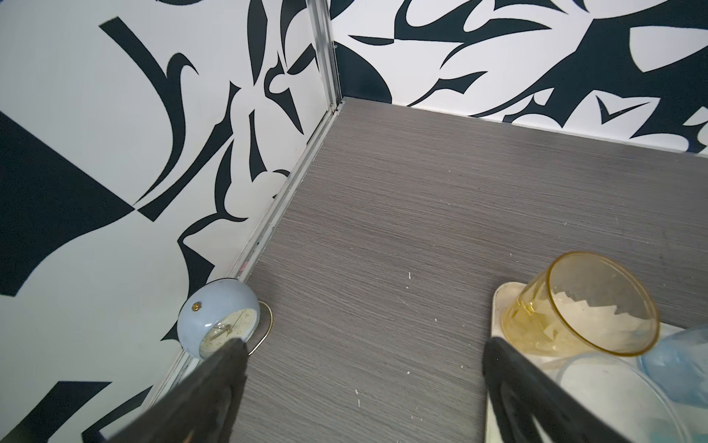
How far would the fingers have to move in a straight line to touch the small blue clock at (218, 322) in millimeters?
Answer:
around 247 millimeters
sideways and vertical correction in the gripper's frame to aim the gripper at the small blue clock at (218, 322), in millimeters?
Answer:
left 157 millimeters, then down 137 millimeters
